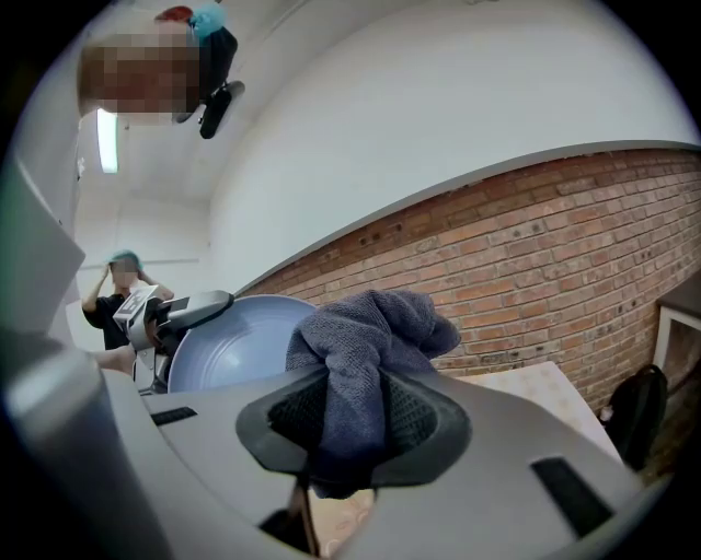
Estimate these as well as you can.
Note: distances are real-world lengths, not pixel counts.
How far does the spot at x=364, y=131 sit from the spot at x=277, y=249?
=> 91.2cm
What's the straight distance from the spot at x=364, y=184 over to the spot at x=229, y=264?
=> 190.7cm
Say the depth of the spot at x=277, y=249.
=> 111.3cm
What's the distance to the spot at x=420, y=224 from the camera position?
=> 72.9cm
